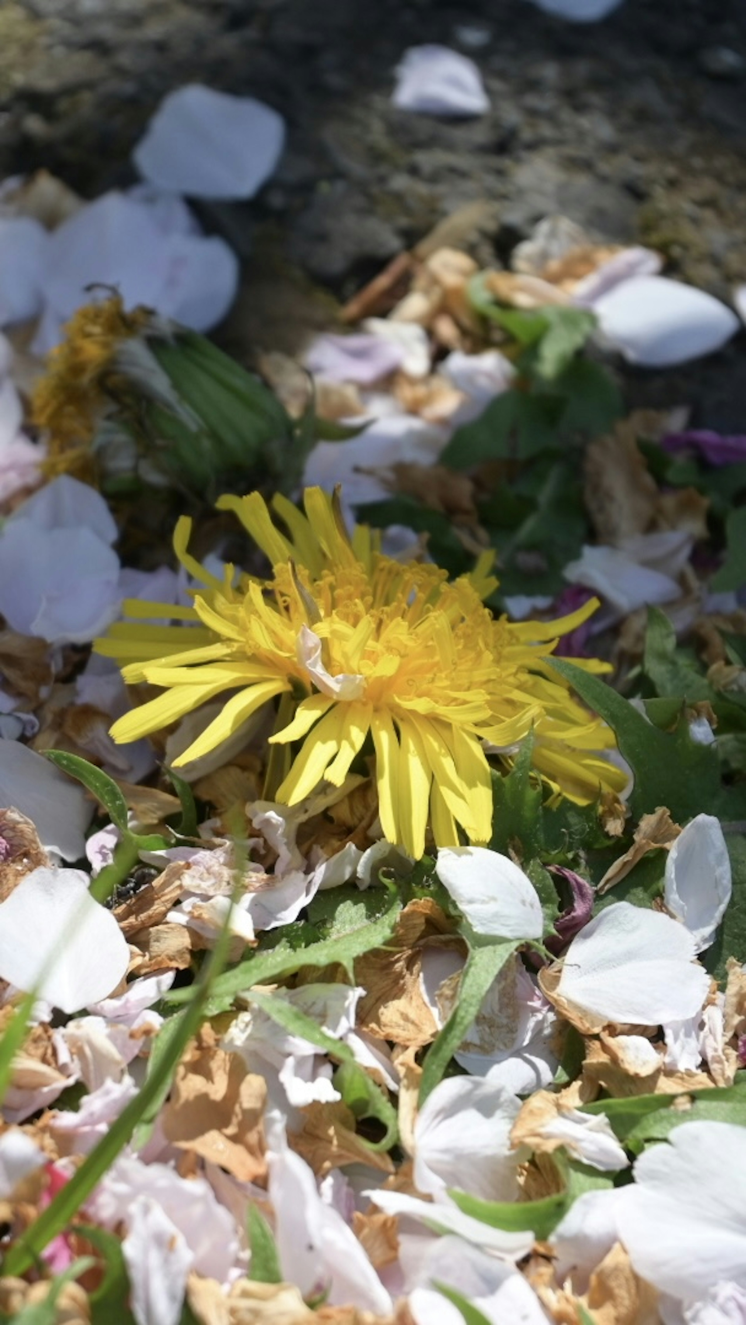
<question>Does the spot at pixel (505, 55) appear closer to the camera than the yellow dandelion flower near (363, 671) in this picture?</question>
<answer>no</answer>
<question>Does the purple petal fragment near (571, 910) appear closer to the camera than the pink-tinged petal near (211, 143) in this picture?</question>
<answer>yes</answer>
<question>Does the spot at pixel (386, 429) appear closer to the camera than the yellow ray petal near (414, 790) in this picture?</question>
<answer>no</answer>
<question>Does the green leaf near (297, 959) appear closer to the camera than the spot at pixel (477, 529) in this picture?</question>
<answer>yes</answer>
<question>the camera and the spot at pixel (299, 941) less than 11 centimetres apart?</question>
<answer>no</answer>
